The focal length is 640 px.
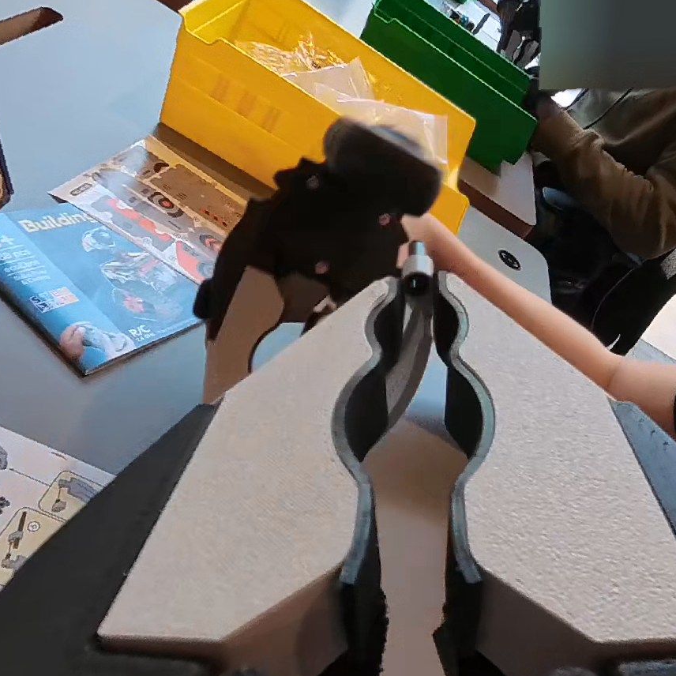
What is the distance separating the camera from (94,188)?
19.46 inches

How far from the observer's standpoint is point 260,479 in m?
0.085

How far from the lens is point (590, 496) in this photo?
0.249 feet

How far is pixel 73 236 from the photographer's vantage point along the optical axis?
1.482 ft

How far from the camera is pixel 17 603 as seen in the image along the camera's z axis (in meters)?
0.074

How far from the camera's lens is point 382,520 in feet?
1.358

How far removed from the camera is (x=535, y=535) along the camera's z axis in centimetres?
7.2

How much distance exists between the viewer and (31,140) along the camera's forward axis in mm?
499
